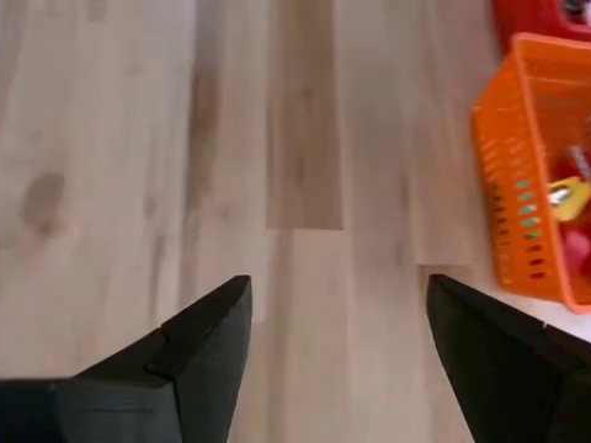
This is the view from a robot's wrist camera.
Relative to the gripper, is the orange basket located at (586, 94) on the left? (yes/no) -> no
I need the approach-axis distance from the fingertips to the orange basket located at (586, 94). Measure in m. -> around 0.189 meters
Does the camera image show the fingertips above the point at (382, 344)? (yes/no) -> yes
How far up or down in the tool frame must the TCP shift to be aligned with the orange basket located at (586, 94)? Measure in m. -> 0.042 meters up
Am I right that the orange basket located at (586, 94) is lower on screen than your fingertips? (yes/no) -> no
